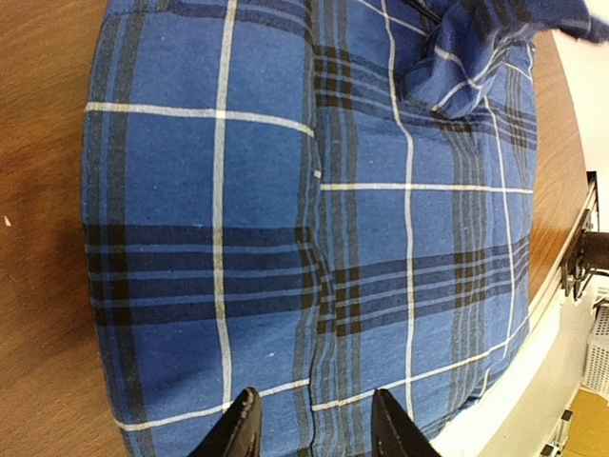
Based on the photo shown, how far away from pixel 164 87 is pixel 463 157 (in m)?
0.188

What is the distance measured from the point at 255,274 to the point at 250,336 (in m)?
0.027

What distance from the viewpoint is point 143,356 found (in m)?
0.106

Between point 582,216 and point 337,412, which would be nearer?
point 337,412

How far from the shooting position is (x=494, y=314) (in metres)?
0.216

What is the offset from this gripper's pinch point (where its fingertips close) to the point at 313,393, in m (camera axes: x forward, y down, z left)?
(0.062, 0.028, 0.001)

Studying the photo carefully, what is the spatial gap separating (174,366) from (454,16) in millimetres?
252

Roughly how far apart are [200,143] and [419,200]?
0.131 metres

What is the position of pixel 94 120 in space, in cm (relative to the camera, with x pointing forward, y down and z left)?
(9.3, -4.3, 7.9)

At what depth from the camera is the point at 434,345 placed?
0.197 metres

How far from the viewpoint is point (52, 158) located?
0.328ft

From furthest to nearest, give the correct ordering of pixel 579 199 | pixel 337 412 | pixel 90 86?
pixel 579 199 > pixel 337 412 > pixel 90 86

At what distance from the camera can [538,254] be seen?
0.322 metres

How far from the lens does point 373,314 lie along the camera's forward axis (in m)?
0.178

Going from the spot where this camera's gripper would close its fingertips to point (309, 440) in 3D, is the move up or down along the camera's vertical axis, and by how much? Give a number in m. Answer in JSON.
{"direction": "down", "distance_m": 0.057}

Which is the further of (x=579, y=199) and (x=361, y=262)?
(x=579, y=199)

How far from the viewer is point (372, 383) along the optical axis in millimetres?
180

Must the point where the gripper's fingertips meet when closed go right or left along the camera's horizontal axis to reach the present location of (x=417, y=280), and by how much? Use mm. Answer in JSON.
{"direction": "right", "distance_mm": 63}

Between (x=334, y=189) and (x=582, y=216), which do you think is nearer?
(x=334, y=189)

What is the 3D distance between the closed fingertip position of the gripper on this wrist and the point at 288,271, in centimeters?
6.0

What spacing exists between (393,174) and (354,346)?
0.329 ft

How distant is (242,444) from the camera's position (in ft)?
0.225

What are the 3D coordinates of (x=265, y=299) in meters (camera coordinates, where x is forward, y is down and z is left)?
(0.133, 0.026, 0.020)

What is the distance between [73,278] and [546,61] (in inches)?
23.71

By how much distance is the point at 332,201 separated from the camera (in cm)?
16.5

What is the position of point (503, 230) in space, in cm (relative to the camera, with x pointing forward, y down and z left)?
(22.0, -0.6, -14.9)

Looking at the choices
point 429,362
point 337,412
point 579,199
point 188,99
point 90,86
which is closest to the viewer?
point 90,86
